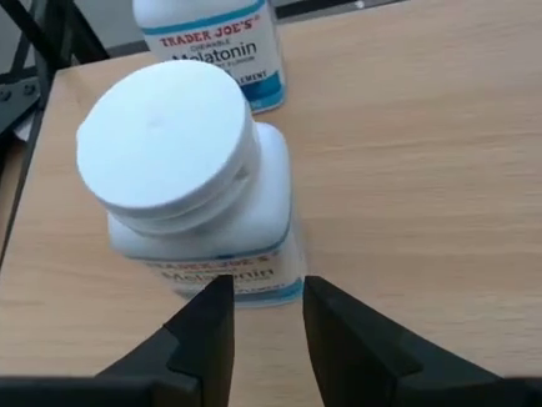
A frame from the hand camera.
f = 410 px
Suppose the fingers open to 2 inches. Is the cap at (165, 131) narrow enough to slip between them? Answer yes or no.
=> Yes.
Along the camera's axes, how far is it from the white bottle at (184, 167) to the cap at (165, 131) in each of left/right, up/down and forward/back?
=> Left: 0.2 inches, up: 0.3 inches, forward: 0.2 inches.
